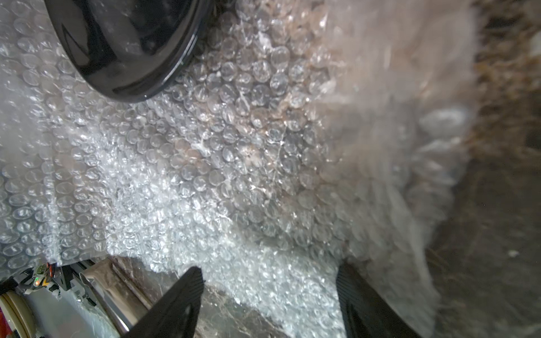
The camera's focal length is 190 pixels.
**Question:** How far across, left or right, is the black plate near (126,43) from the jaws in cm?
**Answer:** left: 8

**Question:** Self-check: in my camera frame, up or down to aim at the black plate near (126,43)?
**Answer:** up

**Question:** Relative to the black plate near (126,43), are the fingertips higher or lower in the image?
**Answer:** lower

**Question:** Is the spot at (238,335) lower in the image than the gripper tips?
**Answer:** yes

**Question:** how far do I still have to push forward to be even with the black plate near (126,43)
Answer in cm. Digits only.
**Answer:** 6

